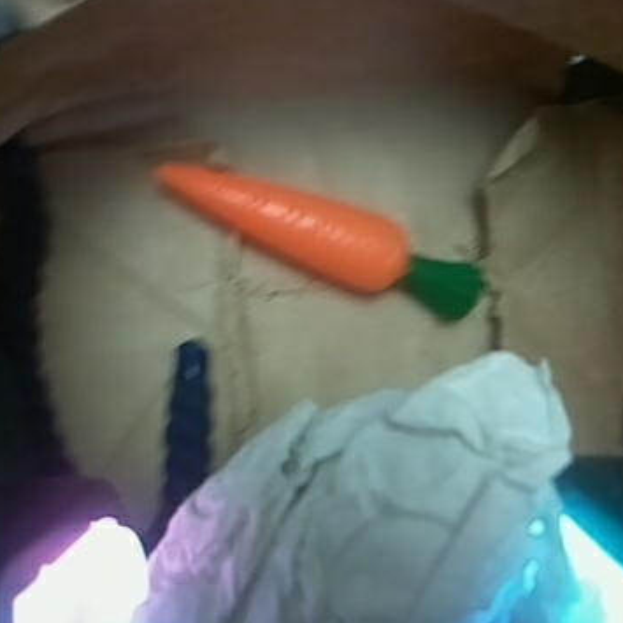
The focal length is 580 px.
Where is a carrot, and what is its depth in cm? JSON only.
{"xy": [379, 260], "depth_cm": 21.7}
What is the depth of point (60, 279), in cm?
22.6
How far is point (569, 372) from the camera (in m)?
0.229
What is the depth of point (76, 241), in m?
0.228
